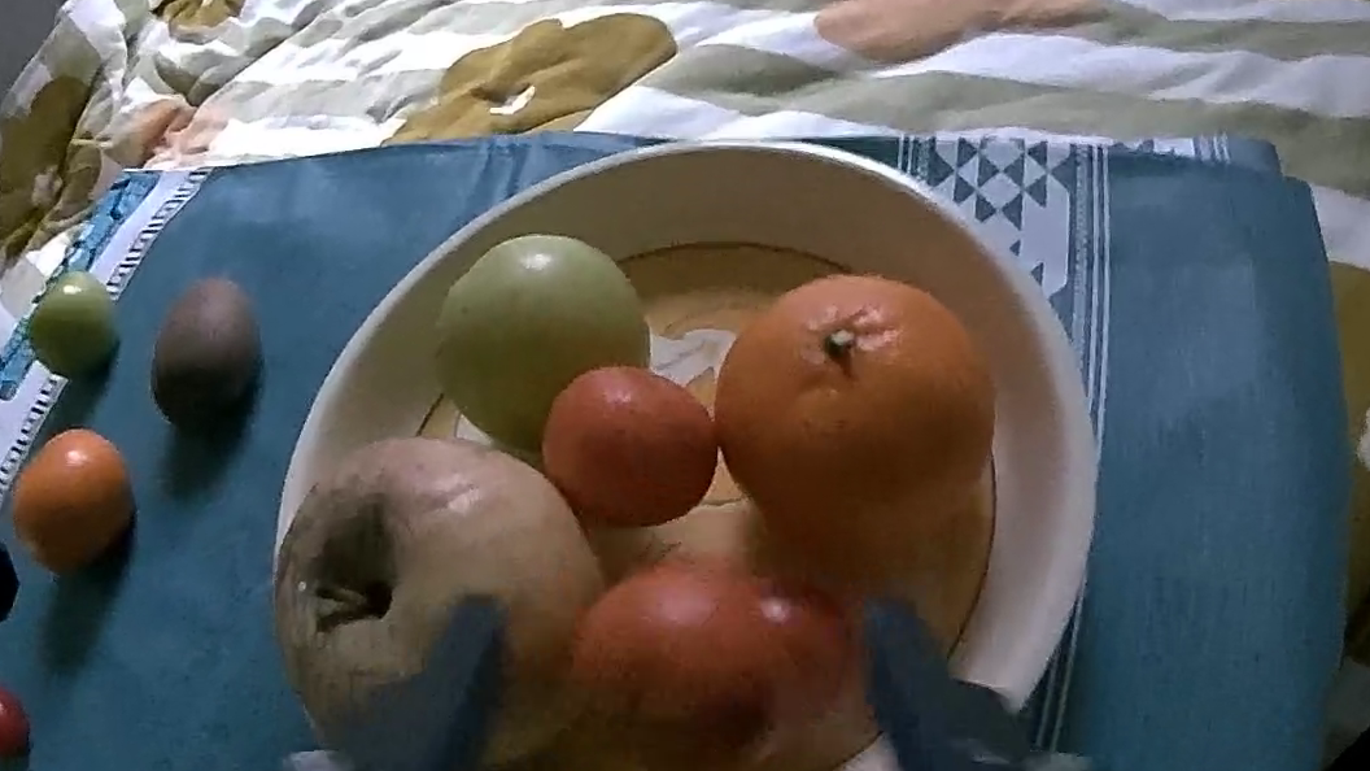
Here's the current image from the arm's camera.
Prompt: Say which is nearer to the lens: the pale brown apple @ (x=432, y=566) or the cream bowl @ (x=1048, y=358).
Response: pale brown apple

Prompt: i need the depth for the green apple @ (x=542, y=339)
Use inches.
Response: 7.0

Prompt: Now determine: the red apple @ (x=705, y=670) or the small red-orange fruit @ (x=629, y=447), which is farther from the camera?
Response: small red-orange fruit

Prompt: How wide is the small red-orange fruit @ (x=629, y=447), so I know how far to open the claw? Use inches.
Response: 1.4

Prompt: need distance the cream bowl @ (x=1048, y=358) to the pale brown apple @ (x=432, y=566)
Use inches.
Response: 5.2

